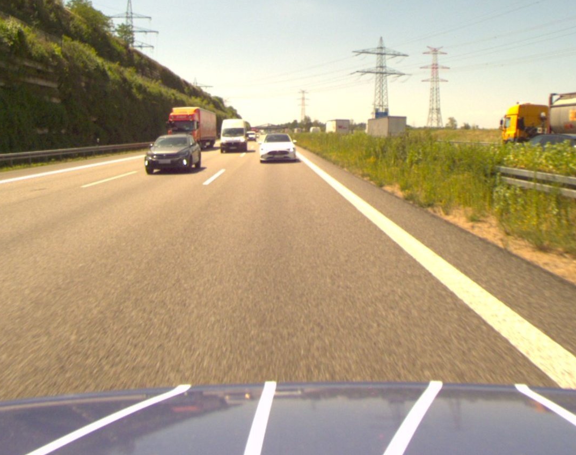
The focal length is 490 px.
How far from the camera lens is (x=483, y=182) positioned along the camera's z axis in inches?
375

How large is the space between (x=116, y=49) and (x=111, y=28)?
425cm

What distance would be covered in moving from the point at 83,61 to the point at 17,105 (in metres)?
14.9

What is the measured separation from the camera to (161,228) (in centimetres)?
864

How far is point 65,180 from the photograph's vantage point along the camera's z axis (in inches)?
719

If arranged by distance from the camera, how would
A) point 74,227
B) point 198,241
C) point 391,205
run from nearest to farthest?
point 198,241
point 74,227
point 391,205

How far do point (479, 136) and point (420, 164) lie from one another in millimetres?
54055

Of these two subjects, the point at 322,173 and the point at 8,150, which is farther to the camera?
the point at 8,150

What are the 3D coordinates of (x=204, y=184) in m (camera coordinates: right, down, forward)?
(-2.76, -1.44, 15.72)

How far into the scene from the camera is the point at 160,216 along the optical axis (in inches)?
388

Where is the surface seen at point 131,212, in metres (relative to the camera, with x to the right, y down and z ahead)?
(-3.43, -0.36, 10.56)

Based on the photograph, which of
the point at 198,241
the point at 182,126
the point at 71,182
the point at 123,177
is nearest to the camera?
the point at 198,241

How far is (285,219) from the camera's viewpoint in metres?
9.36

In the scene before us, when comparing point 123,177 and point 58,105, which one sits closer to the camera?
point 123,177

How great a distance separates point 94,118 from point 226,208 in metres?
38.5

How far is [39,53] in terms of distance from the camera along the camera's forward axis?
3404 centimetres

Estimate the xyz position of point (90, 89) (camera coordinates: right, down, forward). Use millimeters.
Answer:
(-18655, -12828, 43568)

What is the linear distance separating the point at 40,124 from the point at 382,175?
2844 cm

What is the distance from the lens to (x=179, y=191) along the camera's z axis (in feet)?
45.9

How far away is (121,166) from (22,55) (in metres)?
14.4

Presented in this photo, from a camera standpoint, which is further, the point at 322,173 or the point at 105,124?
the point at 105,124

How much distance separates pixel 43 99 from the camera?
3397 centimetres

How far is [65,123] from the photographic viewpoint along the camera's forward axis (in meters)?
36.5
